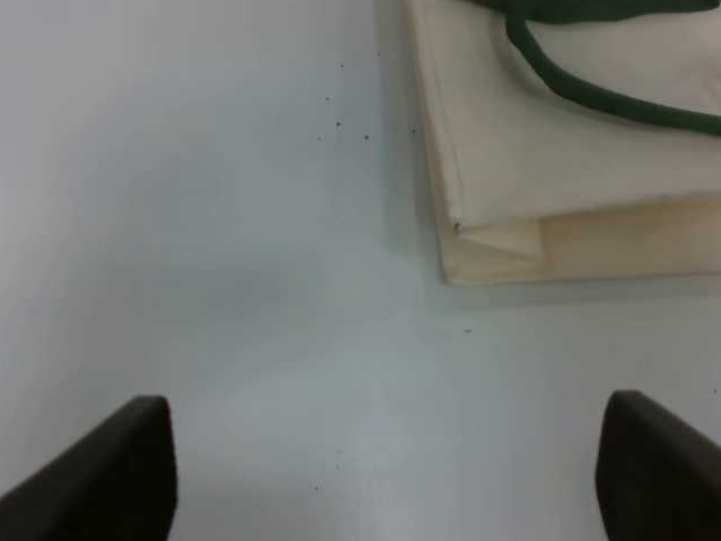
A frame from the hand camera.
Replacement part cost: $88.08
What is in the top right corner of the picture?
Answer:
A beige, cloth-like item with a dark green strap-like piece lying on it.
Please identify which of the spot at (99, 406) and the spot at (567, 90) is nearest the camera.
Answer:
spot at (99, 406)
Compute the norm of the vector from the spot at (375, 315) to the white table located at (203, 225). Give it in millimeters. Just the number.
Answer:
127
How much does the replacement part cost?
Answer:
$88.08
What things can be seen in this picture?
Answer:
A pale tabletop with small dark specks, a beige cloth-like item, a dark green strap-like item, and two dark gripper fingers.
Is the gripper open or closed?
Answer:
The gripper is open.
